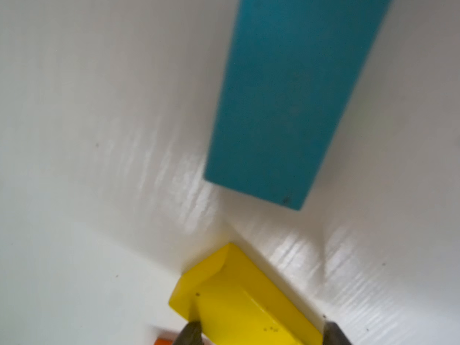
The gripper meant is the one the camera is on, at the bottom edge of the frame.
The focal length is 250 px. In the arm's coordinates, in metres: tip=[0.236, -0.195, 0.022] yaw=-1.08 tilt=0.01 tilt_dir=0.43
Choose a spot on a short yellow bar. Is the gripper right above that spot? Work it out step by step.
Short yellow bar: at (238, 289)
Spot straight below the gripper: (262, 334)
Offset right in the picture ≈ -0.008 m
Offset up in the picture ≈ 0.021 m
Picture right, in the arm's axes = (cos(yaw), sin(yaw)) = (cos(-1.08), sin(-1.08)) = (0.471, -0.882)
Picture up, in the arm's axes = (-sin(yaw), cos(yaw)) = (0.882, 0.471)
Move = offset right * picture right + offset up * picture up = -0.008 * (0.471, -0.882) + 0.021 * (0.882, 0.471) = (0.015, 0.017) m
Goal = tip + move = (0.236, -0.195) + (0.015, 0.017) = (0.251, -0.178) m
Length of the move = sqrt(0.015^2 + 0.017^2) = 0.023 m
Lined up (within 0.02 m)? 0.023 >= 0.02, so no
